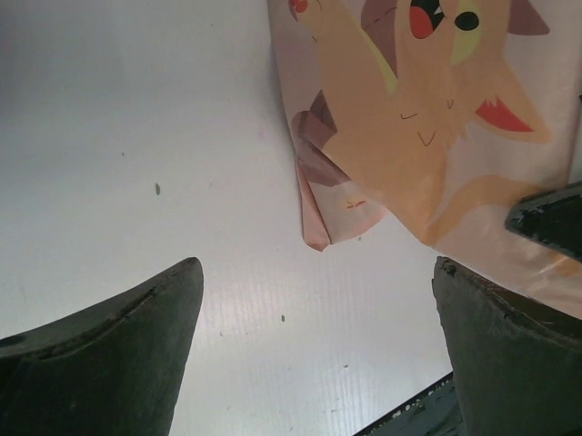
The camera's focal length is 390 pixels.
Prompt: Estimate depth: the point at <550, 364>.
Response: The point at <550, 364> has a depth from the camera of 6.9 centimeters.

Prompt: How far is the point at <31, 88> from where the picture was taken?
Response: From the lens, the point at <31, 88> is about 18.4 centimeters away.

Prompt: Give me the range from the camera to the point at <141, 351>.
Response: The point at <141, 351> appears at a camera distance of 10.2 centimeters.

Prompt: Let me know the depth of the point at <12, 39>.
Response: The point at <12, 39> has a depth from the camera of 17.8 centimeters.

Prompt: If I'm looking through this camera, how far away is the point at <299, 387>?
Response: The point at <299, 387> sits 29.2 centimeters from the camera.

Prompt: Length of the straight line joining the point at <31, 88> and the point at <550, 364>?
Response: The distance separating the point at <31, 88> and the point at <550, 364> is roughly 21.9 centimeters.

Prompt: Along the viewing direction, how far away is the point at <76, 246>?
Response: The picture puts the point at <76, 246> at a depth of 20.2 centimeters.

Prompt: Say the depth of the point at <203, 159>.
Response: The range from the camera to the point at <203, 159> is 23.0 centimeters.

